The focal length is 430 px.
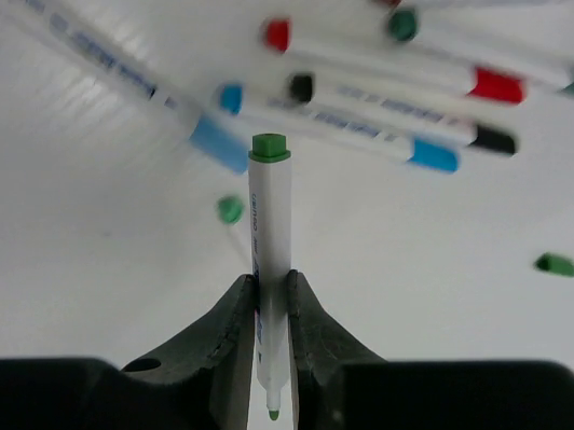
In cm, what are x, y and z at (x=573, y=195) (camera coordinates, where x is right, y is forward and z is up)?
(17.8, 26.3, 1.2)

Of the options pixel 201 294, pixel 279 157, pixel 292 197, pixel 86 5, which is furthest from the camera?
pixel 201 294

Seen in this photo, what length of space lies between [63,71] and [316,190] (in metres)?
0.123

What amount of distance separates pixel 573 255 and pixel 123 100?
0.311 metres

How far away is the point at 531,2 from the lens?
180 millimetres

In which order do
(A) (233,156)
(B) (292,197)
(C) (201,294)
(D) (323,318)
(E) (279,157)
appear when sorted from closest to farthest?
(D) (323,318), (E) (279,157), (A) (233,156), (B) (292,197), (C) (201,294)

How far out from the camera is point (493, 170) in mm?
237

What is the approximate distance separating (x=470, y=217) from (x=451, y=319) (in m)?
0.102

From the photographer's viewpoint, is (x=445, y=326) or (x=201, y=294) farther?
(x=445, y=326)

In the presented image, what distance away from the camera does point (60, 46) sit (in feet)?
0.511

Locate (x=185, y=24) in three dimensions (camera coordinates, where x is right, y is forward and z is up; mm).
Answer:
(-38, 160, 71)

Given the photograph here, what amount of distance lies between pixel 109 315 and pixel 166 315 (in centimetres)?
3.2

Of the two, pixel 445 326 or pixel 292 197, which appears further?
pixel 445 326

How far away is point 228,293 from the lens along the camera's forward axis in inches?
4.52

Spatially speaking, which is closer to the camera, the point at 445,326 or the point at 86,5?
the point at 86,5

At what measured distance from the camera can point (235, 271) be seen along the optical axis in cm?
24.3

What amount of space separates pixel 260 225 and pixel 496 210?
0.186 m

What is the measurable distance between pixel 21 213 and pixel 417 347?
287mm

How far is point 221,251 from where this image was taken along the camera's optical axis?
0.232 metres

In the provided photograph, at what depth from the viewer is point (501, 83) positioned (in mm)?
194

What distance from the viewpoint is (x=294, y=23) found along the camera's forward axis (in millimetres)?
167

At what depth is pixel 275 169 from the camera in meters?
0.119

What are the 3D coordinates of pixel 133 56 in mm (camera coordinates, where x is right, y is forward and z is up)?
(-59, 163, 61)
